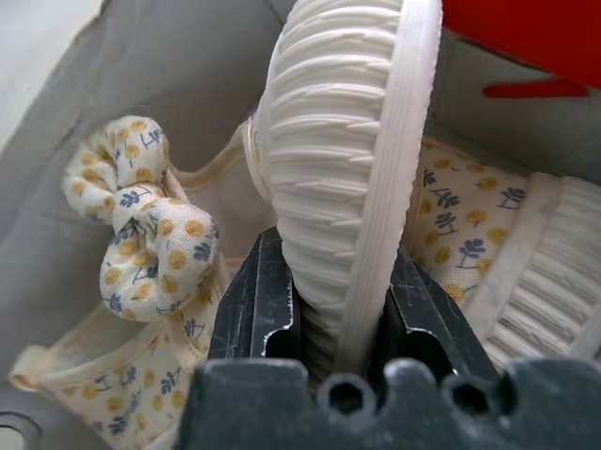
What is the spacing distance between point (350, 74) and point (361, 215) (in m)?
0.023

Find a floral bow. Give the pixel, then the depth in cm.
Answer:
(150,220), 10.6 cm

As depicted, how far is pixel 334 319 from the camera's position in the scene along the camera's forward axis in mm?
64

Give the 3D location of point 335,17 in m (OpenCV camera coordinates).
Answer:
(0.007, -0.035, 0.062)

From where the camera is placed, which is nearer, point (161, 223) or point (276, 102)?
point (276, 102)

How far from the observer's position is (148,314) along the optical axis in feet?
0.343

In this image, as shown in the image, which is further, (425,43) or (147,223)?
(147,223)

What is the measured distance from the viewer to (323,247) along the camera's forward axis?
0.061 meters

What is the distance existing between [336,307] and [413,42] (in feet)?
0.145

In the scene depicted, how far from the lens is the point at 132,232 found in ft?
0.361

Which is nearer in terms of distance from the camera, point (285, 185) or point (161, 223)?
point (285, 185)

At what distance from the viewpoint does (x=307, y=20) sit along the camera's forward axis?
66 millimetres

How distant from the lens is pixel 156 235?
0.104m

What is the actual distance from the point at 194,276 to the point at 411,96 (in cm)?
7.1

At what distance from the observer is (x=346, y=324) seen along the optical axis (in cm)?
6.3

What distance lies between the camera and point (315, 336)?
6.7 cm

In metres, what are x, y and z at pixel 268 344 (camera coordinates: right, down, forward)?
(-0.004, 0.018, 0.057)
